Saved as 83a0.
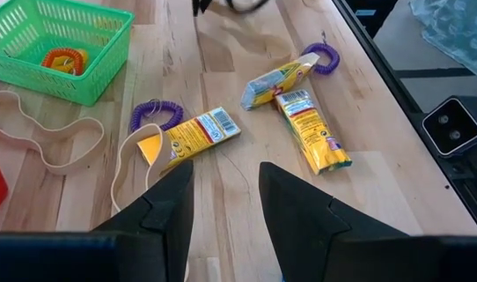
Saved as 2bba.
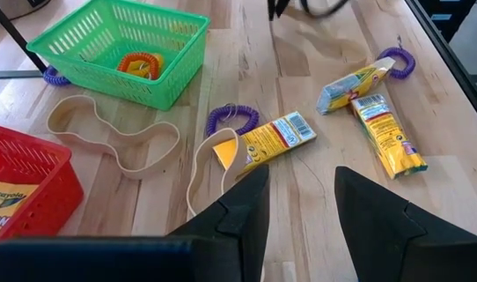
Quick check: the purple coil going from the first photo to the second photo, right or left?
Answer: right
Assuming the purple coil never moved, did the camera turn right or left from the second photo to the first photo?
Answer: right
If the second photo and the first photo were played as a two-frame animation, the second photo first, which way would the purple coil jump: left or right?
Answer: left
